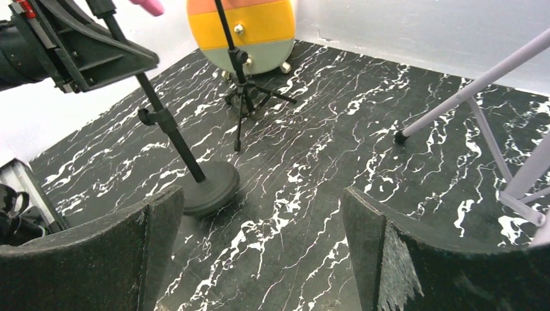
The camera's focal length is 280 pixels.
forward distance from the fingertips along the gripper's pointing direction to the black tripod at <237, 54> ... 36.1 cm.
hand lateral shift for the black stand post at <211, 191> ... 8.6 cm left.
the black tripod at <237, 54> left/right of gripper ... Left.
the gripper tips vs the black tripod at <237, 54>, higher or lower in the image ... Lower.
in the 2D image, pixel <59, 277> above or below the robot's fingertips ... Below.
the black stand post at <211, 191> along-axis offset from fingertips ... 14.9 cm.
